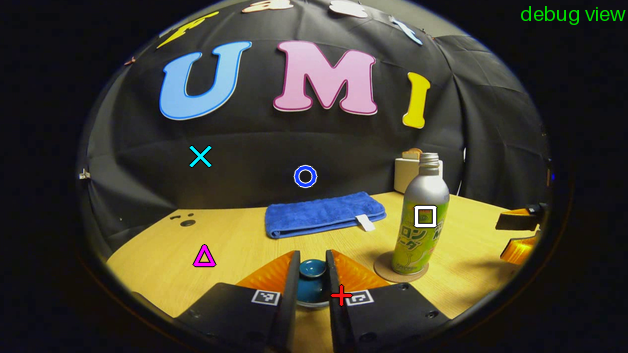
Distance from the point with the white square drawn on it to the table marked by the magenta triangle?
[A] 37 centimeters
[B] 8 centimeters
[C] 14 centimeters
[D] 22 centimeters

[A]

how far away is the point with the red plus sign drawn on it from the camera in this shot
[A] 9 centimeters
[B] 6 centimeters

[B]

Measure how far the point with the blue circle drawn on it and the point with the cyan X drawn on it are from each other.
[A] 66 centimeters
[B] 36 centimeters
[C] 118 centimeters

[B]

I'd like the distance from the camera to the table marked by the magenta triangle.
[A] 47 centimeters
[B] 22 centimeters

[B]

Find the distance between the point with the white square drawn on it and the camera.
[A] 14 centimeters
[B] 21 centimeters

[A]

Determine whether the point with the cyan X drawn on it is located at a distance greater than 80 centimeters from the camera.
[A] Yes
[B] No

[B]

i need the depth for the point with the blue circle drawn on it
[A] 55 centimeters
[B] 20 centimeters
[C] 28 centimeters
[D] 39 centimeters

[A]

